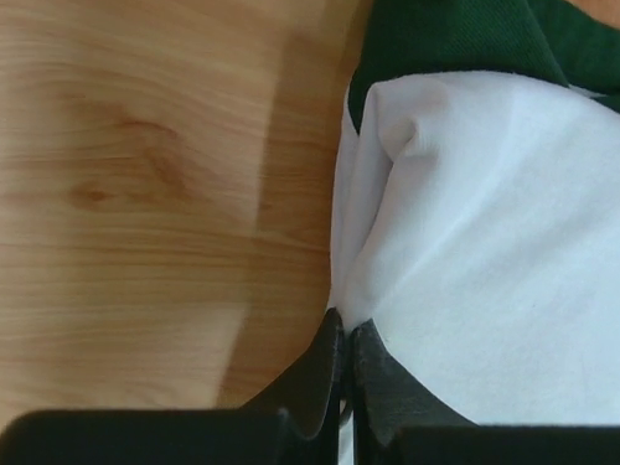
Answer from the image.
Report the depth value at the point at x=53, y=215. Report lengths in centimeters. Number only. 12.5
Is it the point at x=525, y=367 or the point at x=282, y=192 that's farther from the camera? point at x=525, y=367
From where this photo was taken, how far away is the point at x=326, y=332? Report lengths in centimeters. Number only. 12.4
How far from the camera would you say the point at x=459, y=119 is? Report lengths in centimeters. Number only. 13.7
